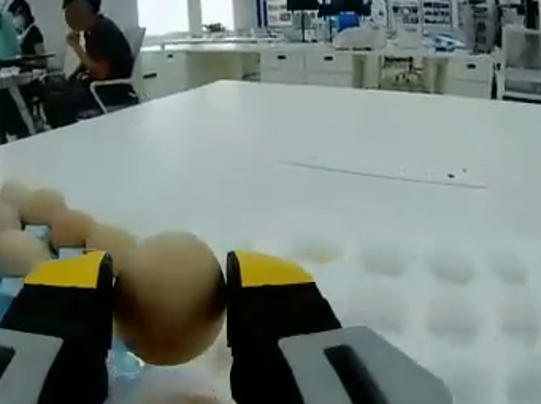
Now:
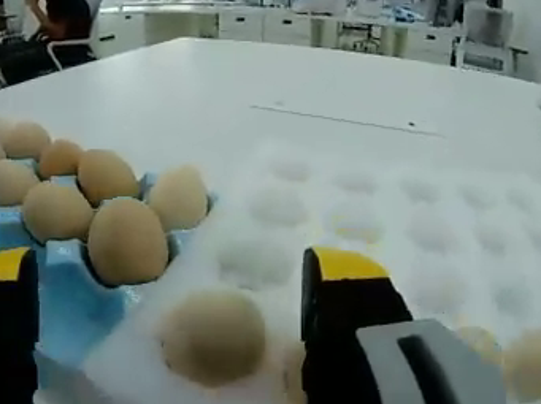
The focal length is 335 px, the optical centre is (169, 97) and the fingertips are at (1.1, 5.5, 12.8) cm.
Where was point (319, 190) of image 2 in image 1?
[342, 269]
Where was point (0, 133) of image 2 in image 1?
[16, 198]
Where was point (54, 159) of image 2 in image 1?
[64, 230]
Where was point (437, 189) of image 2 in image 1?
[469, 260]
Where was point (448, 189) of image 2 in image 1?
[482, 258]
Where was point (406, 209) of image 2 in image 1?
[435, 288]
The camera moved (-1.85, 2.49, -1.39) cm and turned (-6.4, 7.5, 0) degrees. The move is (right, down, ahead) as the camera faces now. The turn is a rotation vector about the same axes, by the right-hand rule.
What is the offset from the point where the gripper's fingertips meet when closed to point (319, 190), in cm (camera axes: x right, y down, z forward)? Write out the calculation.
Match in image 1: (342, 269)
Lens distortion: too large to triangulate
Depth by eye ≈ 20.2 cm
Right of the camera ≈ 10.0 cm
Down from the camera ≈ 6.2 cm
From the fingertips = (right, down, depth) − fingertips = (10.0, 6.2, 20.2) − (1.1, 5.5, 12.8) = (8.9, 0.7, 7.4) cm
Between the fingers? no
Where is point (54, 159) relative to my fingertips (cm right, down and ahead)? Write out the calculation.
Match in image 1: (64, 230)
Lens distortion: too large to triangulate
Depth by eye ≈ 22.4 cm
Right of the camera ≈ -8.1 cm
Down from the camera ≈ 4.3 cm
From the fingertips = (right, down, depth) − fingertips = (-8.1, 4.3, 22.4) − (1.1, 5.5, 12.8) = (-9.2, -1.2, 9.6) cm
Between the fingers? no
